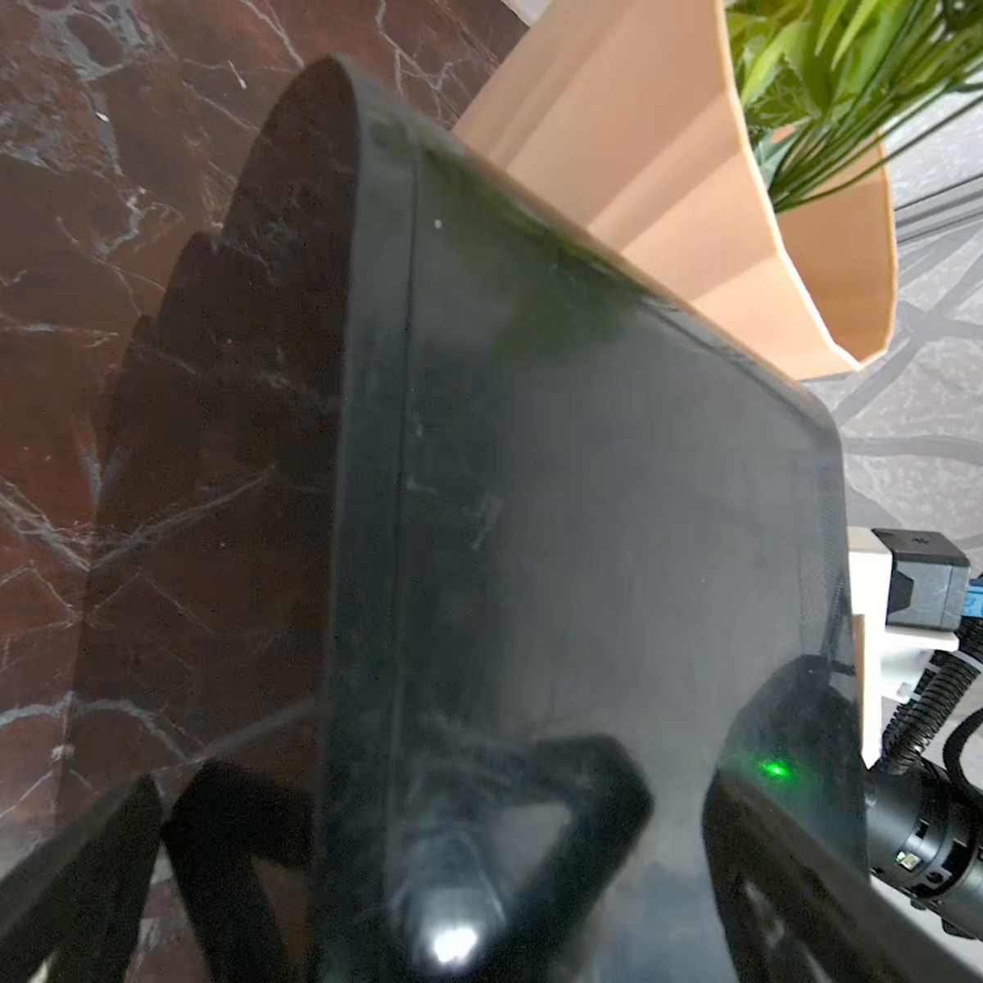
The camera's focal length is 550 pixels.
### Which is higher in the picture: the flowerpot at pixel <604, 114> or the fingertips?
The flowerpot at pixel <604, 114>

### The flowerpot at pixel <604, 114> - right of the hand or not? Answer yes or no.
Yes

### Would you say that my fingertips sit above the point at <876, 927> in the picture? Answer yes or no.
Yes

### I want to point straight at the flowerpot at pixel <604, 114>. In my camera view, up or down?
Up

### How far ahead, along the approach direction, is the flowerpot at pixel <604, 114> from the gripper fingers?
16.0 centimetres

